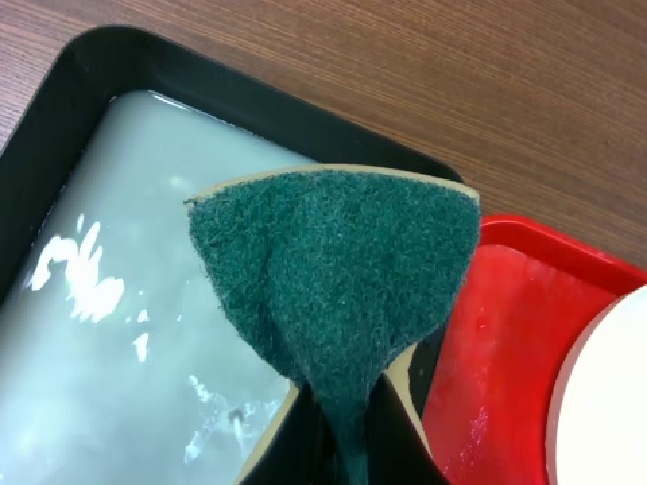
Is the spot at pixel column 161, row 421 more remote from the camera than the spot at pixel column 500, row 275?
No.
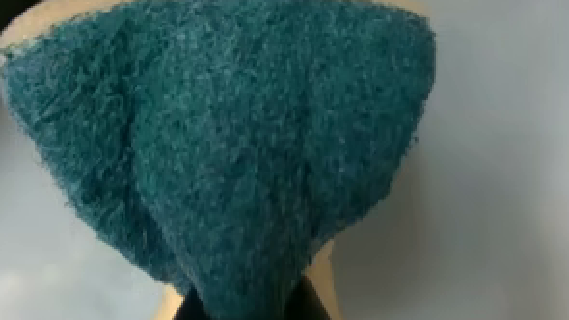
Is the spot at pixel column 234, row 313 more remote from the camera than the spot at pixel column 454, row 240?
No.
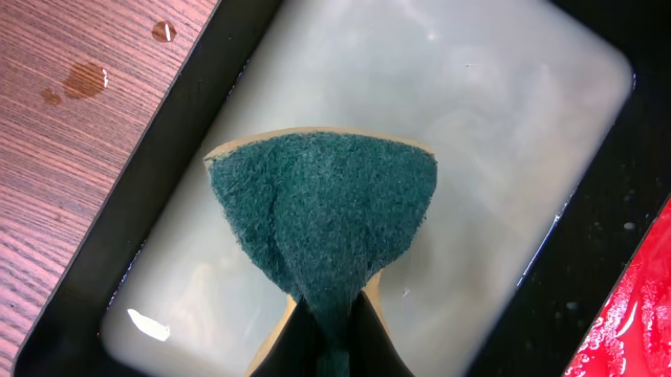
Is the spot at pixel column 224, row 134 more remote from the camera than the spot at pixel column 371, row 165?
Yes.
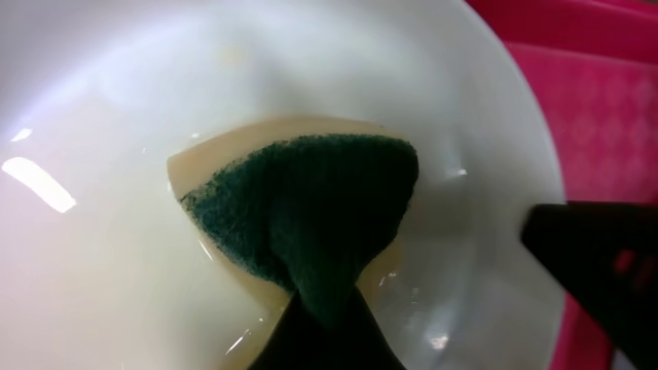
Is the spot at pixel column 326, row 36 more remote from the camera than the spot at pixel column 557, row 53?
No.
